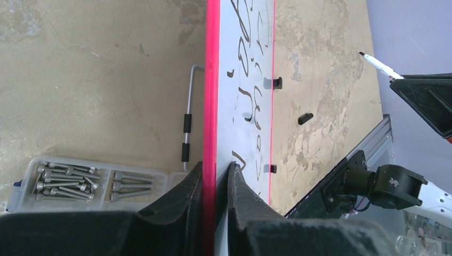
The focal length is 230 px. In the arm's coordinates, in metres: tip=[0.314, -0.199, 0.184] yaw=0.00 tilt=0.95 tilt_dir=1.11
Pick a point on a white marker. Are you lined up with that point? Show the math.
White marker: pixel (385, 69)
Where the gripper would land if lowered vertically: (149, 145)
Gap right in the picture ~ 0.242 m
Gap up in the picture ~ 0.098 m
Picture right, in the arm's axes = (cos(yaw), sin(yaw)) = (cos(0.00), sin(0.00)) = (1.000, 0.000)
Picture up, in the arm's axes = (-sin(yaw), cos(yaw)) = (0.000, 1.000)
Move = gap right * picture right + gap up * picture up = 0.242 * (1.000, 0.000) + 0.098 * (0.000, 1.000) = (0.242, 0.098) m
New position = tip + move = (0.314, -0.199) + (0.242, 0.098) = (0.556, -0.101) m
Length of the move = sqrt(0.242**2 + 0.098**2) = 0.261 m
Lined up (within 0.02 m)? 0.261 >= 0.02, so no
